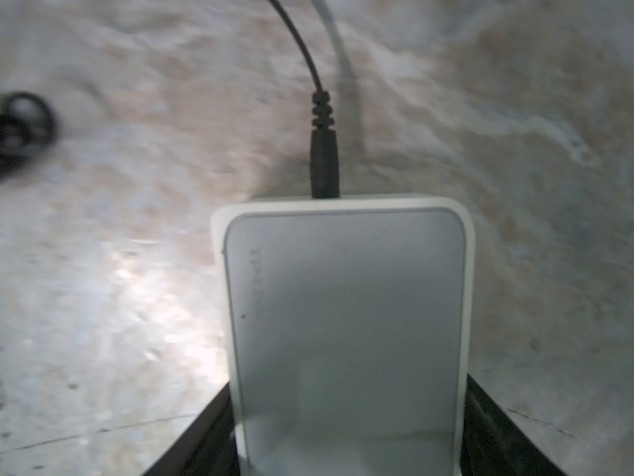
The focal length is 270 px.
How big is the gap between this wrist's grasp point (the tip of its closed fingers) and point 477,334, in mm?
56

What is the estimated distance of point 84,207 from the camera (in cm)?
9.4

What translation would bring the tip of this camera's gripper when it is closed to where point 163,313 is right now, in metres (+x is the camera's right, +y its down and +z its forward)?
(-0.063, -0.025, 0.006)

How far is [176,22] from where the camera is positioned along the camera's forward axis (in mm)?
83

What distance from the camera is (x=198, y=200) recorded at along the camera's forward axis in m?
0.093

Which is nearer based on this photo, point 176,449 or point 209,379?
point 176,449

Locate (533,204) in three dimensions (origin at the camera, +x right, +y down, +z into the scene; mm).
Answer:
(82, -12, 91)

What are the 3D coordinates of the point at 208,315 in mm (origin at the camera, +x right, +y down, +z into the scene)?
(-37, 25, 100)

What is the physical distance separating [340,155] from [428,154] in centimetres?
3.1

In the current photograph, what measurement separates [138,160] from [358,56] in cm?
7.5

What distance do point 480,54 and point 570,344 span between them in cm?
11.7

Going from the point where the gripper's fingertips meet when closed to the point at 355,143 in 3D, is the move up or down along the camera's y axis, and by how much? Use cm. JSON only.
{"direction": "up", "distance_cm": 7.9}

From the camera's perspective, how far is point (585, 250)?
0.311 ft

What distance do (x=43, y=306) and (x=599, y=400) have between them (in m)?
0.224

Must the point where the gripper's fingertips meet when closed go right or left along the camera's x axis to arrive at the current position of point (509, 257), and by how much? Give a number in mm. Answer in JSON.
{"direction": "right", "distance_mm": 64}

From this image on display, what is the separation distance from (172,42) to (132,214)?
1.99 inches

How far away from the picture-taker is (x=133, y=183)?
0.092 metres

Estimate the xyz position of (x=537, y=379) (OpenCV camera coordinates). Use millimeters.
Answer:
(97, 58, 106)

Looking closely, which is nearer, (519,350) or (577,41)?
(577,41)

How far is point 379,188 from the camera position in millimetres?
91

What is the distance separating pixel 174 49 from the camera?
84 millimetres

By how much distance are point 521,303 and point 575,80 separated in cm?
7.9

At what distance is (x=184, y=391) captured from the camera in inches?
4.18

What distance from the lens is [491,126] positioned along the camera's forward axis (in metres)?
0.086
